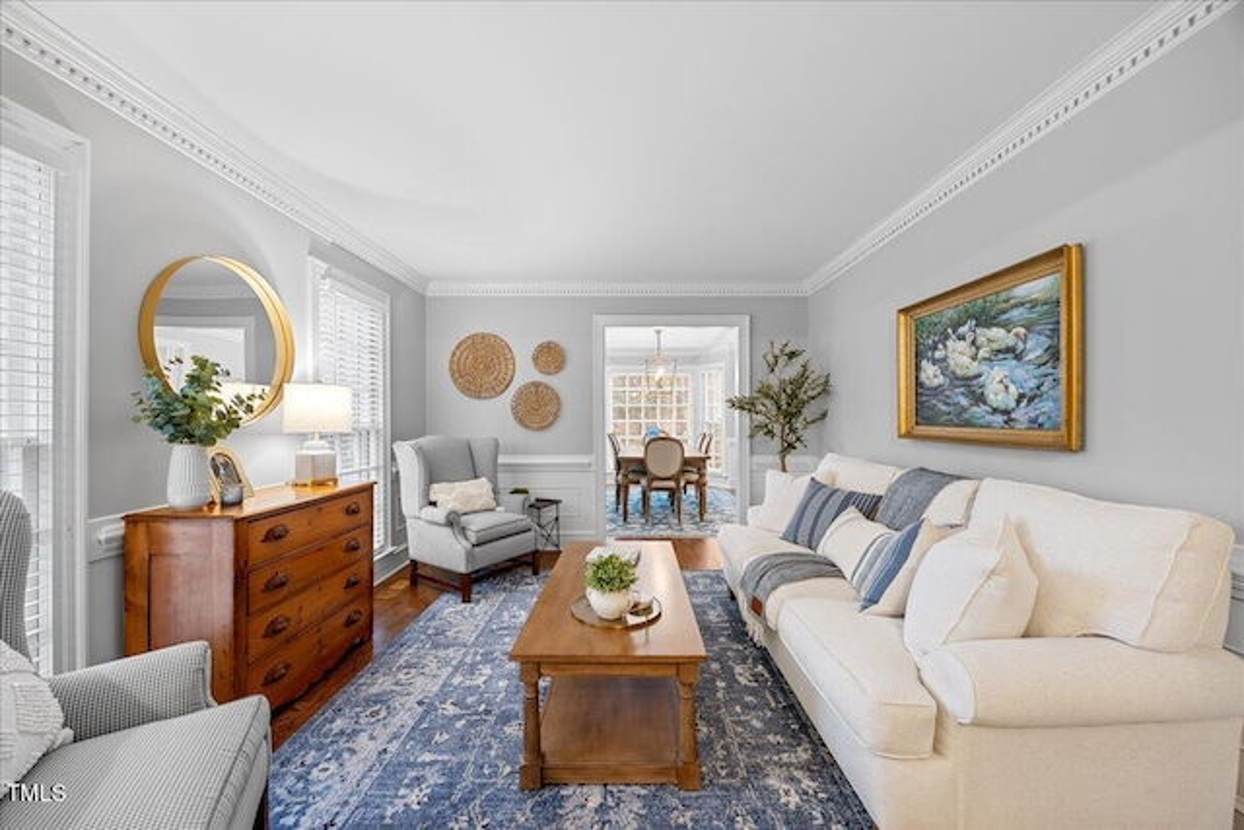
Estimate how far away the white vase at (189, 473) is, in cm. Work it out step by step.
Edge pixels: (189, 444), (189, 510)
Physical span: about 26.8 cm
Apparent span = 510 - 444 = 66 px
Focal length: about 500 px
Distance = focal length * physical span / apparent span = 500 * 26.8 / 66 = 203.0 cm
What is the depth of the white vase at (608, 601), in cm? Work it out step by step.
Edge pixels: (587, 600), (632, 600)
Physical span: about 18.2 cm
Apparent span = 632 - 587 = 45 px
Distance = focal length * physical span / apparent span = 500 * 18.2 / 45 = 202.2 cm
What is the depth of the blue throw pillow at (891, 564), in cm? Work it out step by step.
Edge pixels: (921, 519), (864, 608)
Physical span: about 42.6 cm
Apparent span = sqrt((921 - 864)^2 + (608 - 519)^2) = 106 px
Distance = focal length * physical span / apparent span = 500 * 42.6 / 106 = 200.9 cm
